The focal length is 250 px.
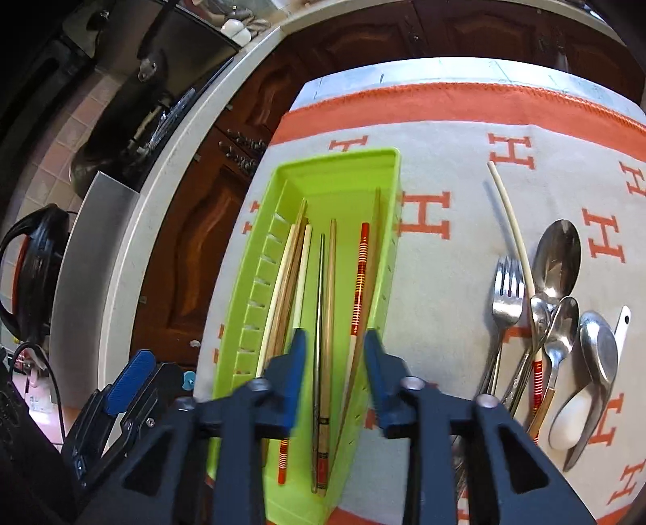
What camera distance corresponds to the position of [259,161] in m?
0.471

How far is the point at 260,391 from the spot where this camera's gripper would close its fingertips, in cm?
6.0

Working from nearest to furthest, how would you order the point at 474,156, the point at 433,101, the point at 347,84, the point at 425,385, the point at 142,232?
the point at 425,385 < the point at 474,156 < the point at 433,101 < the point at 142,232 < the point at 347,84

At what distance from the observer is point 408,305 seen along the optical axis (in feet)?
0.584

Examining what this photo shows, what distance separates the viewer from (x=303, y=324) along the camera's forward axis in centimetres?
20.9

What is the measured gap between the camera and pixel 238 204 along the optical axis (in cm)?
45.1

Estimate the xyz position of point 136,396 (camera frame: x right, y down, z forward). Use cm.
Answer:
(-10.7, 6.4, 9.1)

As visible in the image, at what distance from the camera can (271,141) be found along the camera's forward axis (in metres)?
0.328

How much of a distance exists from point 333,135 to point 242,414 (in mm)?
299

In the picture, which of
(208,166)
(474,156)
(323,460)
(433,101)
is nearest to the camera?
(323,460)

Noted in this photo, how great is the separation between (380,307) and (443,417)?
0.094 m

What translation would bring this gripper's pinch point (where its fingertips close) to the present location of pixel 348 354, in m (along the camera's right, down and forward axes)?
(0.010, 0.022, 0.054)

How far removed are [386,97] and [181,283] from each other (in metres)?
0.415

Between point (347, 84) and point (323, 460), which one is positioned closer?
point (323, 460)

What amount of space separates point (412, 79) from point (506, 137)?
0.563 feet

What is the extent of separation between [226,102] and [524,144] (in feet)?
1.546

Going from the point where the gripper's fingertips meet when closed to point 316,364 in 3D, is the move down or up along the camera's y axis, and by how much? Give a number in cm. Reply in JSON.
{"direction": "down", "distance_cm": 3.2}

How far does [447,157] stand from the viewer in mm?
198

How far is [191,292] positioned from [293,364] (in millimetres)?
363

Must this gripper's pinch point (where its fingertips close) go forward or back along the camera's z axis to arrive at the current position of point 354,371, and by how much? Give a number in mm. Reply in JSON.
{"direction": "forward", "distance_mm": 47}

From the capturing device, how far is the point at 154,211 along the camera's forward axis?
0.912 ft

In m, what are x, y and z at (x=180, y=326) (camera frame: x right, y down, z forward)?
(-0.258, 0.082, 0.356)

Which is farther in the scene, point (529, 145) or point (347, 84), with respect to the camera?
point (347, 84)

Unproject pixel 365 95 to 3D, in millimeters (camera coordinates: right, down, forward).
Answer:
(43, -251, 276)

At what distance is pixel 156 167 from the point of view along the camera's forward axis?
11.86 inches

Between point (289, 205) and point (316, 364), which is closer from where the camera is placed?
point (316, 364)

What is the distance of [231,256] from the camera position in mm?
280
